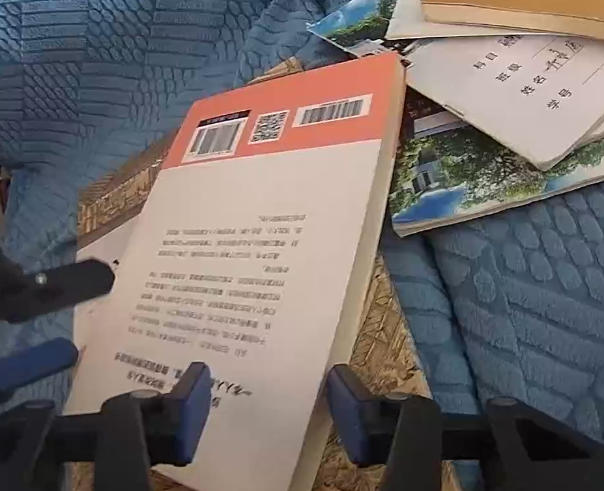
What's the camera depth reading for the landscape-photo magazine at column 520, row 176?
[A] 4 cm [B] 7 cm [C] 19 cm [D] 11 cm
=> [C]
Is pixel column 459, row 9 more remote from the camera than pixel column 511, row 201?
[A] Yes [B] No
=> [A]
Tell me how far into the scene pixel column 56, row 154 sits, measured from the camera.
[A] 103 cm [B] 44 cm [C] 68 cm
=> [B]
